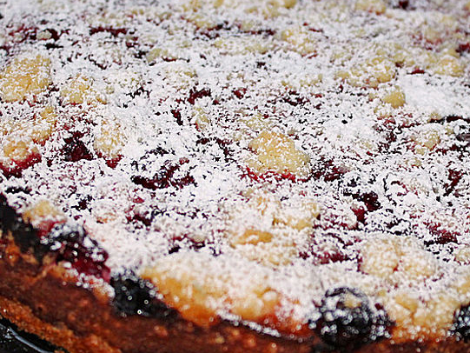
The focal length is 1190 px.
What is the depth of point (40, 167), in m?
0.37
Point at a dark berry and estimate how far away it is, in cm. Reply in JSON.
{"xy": [348, 320], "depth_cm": 33.8}
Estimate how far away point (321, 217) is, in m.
0.37
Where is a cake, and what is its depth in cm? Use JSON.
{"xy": [281, 163], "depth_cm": 38.2}
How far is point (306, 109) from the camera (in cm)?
41.5
